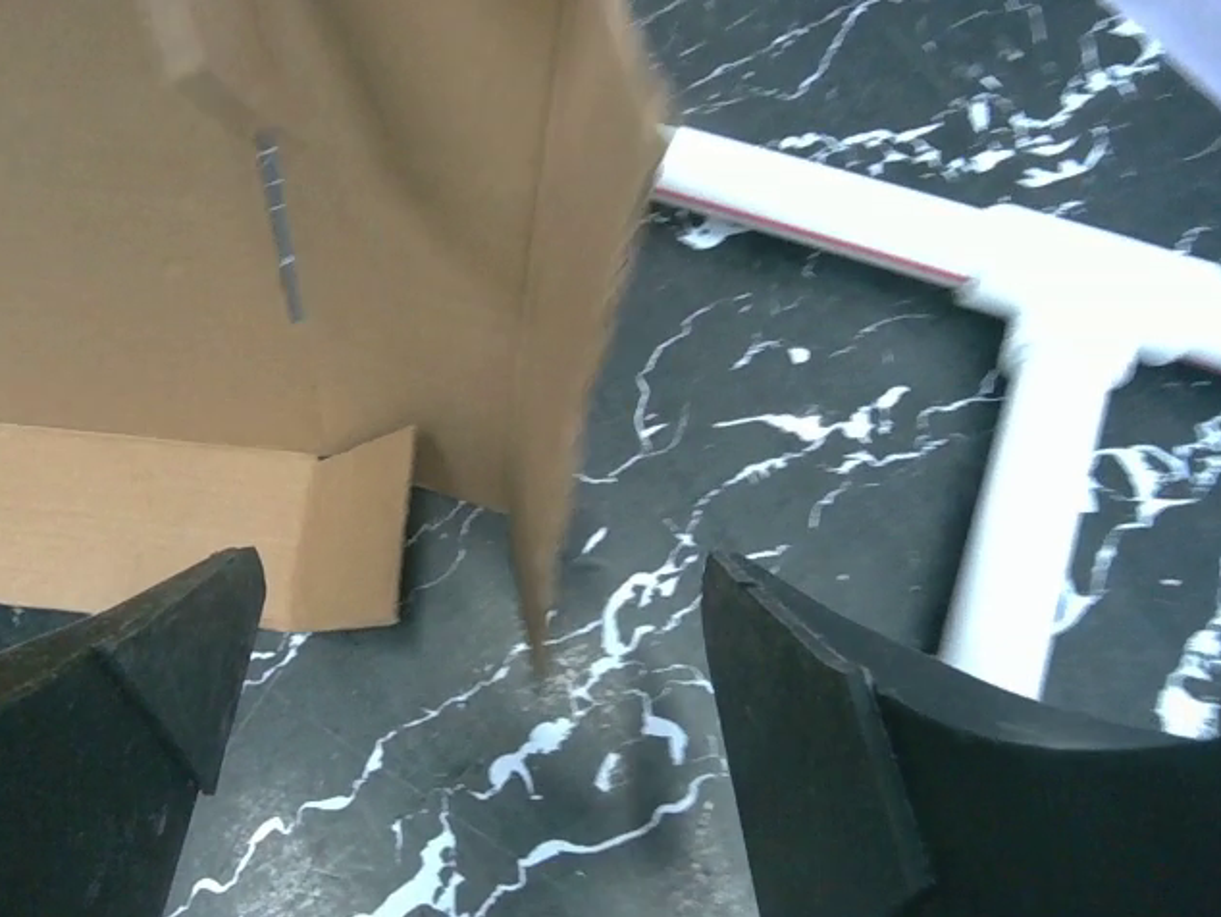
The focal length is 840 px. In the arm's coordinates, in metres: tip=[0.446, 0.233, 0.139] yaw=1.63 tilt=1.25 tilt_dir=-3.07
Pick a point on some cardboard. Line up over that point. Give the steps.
Cardboard: at (334, 284)
Spot straight below the gripper: (500, 666)
Error right in the image ~ -0.037 m
Error up in the image ~ 0.079 m
Image right, in the arm's axes = (cos(yaw), sin(yaw)) = (cos(1.63), sin(1.63)) = (-0.059, 0.998)
Image up, in the arm's axes = (-sin(yaw), cos(yaw)) = (-0.998, -0.059)
Move = error right * image right + error up * image up = -0.037 * (-0.059, 0.998) + 0.079 * (-0.998, -0.059) = (-0.077, -0.042) m
New position = tip + move = (0.446, 0.233) + (-0.077, -0.042) = (0.369, 0.191) m
Distance to move = sqrt((-0.077)**2 + (-0.042)**2) = 0.088 m
Lined up already (within 0.02 m)? 0.088 >= 0.02, so no
